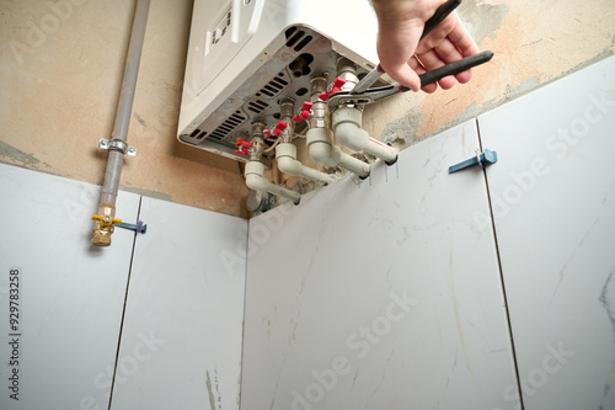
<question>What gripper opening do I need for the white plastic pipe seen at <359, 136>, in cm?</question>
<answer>3.5 cm</answer>
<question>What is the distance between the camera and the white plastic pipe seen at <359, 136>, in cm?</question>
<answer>65.2 cm</answer>
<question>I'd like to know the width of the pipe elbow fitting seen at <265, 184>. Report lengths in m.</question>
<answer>0.026 m</answer>
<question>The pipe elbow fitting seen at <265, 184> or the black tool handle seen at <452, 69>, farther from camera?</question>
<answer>the pipe elbow fitting</answer>
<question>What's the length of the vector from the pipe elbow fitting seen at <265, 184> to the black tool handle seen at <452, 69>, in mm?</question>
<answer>446 mm</answer>
